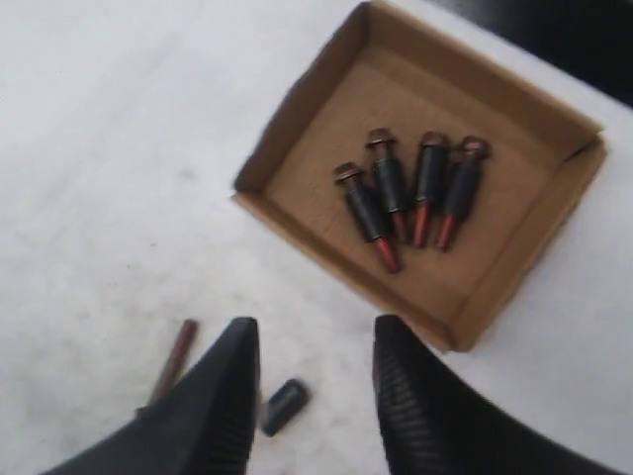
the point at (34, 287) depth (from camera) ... 34 cm
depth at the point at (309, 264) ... 32 cm
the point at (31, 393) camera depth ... 33 cm
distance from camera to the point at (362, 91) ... 32 cm
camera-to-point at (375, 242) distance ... 30 cm
